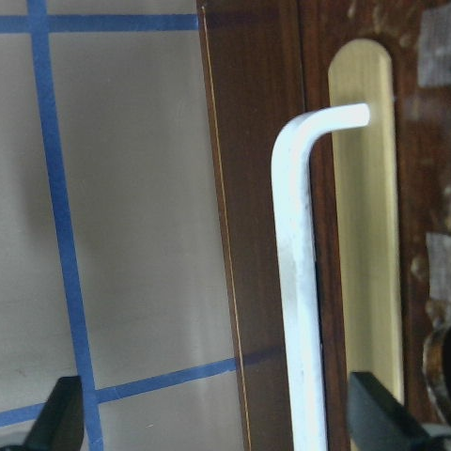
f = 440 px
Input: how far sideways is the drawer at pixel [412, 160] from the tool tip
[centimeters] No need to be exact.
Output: 6 cm right.
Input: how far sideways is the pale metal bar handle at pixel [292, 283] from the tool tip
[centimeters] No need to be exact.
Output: 3 cm right.
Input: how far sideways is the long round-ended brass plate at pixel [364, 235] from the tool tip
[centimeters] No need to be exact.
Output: 5 cm right.
